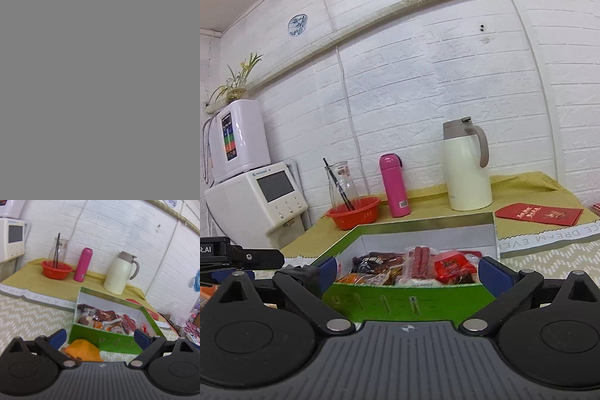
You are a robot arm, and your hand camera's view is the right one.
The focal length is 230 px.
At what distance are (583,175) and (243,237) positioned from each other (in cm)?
127.6

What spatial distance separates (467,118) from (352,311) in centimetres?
53.8

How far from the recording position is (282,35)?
2.440 feet

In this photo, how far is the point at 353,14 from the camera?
2.153ft

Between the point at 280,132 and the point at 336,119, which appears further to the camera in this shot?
the point at 280,132

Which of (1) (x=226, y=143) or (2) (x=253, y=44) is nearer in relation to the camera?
(1) (x=226, y=143)

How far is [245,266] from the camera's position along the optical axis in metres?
0.157

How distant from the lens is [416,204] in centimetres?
78.1

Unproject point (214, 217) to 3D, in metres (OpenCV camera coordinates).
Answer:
(-0.829, 0.077, 0.795)

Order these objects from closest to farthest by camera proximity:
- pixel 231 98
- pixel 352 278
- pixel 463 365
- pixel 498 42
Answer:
pixel 463 365 < pixel 352 278 < pixel 498 42 < pixel 231 98

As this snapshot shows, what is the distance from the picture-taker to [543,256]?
1.035 ft

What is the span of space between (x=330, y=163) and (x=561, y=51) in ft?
3.077

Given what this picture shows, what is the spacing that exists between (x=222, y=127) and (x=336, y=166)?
0.532 m

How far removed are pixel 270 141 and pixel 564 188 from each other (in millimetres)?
1158

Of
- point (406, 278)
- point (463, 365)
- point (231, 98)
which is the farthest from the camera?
point (231, 98)

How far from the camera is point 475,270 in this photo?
0.927 ft

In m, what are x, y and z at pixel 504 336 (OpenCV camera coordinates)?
(0.027, 0.035, 0.048)

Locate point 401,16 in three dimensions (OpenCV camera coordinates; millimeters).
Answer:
(0, -642, 628)

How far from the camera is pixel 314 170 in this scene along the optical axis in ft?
2.856

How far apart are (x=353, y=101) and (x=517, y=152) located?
1.907 ft

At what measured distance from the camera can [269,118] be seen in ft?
2.836

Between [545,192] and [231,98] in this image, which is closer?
[545,192]

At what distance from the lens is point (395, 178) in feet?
2.323
